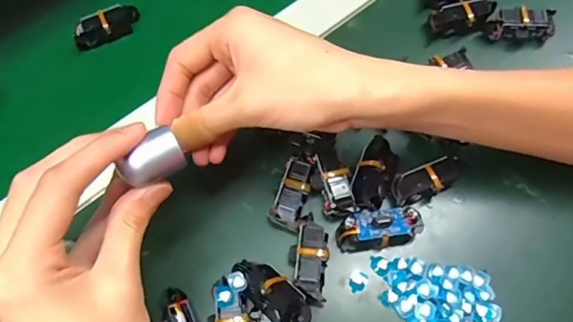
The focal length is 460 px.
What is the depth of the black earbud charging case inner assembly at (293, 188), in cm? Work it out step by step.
Endpoints: (304, 155), (279, 225)
Physical span ≈ 5.2 cm
Span in pixels = √((304 − 279)² + (225 − 155)²) = 74 px
Depth = focal length × physical span / span in pixels = 460 × 5.2 / 74 = 32.3 cm
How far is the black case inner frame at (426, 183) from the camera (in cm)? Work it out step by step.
Endpoints: (392, 195), (462, 167)
Physical span ≈ 5.2 cm
Span in pixels = √((462 − 392)² + (195 − 167)²) = 75 px
Depth = focal length × physical span / span in pixels = 460 × 5.2 / 75 = 31.9 cm
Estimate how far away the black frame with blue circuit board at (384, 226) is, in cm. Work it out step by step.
Endpoints: (335, 233), (423, 224)
Physical span ≈ 5.8 cm
Span in pixels = √((423 − 335)² + (233 − 224)²) = 88 px
Depth = focal length × physical span / span in pixels = 460 × 5.8 / 88 = 30.3 cm
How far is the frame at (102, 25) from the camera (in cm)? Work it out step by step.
Endpoints: (73, 37), (139, 13)
Physical span ≈ 5.8 cm
Span in pixels = √((139 − 73)² + (37 − 13)²) = 70 px
Depth = focal length × physical span / span in pixels = 460 × 5.8 / 70 = 38.1 cm
